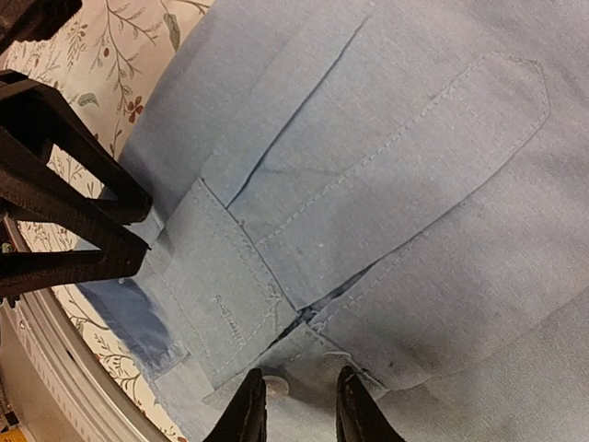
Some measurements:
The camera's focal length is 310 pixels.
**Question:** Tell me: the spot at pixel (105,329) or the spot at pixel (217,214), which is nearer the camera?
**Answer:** spot at pixel (217,214)

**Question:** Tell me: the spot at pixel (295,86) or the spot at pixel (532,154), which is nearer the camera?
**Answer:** spot at pixel (532,154)

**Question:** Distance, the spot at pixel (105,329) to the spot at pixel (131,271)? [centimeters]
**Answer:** 10.6

